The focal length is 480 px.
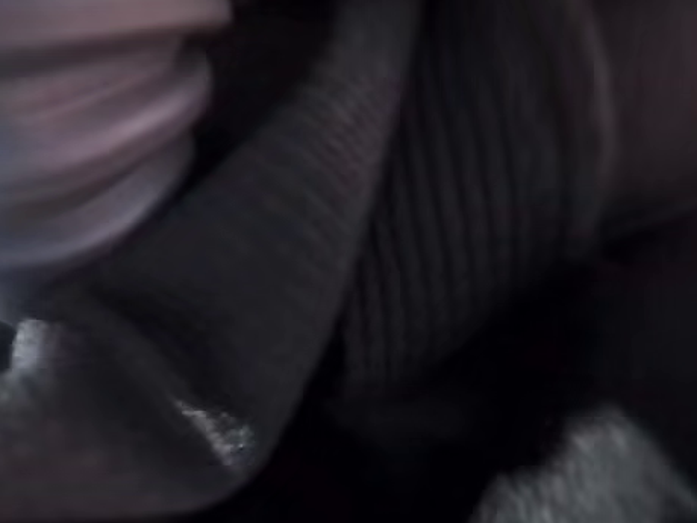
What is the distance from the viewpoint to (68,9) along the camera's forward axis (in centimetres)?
4.4

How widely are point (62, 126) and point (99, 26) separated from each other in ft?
0.039

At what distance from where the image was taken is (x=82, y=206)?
5.8cm

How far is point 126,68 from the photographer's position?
0.053 m

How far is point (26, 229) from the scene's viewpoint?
5.7cm

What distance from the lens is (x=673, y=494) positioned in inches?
2.76

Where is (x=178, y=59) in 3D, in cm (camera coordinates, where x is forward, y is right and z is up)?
(5.8, -2.1, 2.5)

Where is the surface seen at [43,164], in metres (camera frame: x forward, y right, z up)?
(0.051, -0.035, 0.011)

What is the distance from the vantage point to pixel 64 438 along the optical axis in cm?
5.7

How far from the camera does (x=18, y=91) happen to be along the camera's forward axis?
47 millimetres

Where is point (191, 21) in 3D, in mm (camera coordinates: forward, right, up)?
(55, -18, 28)

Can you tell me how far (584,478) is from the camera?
0.236 feet

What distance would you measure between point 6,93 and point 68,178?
0.011 m

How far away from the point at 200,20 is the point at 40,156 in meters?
0.025

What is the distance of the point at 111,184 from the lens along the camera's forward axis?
59 millimetres
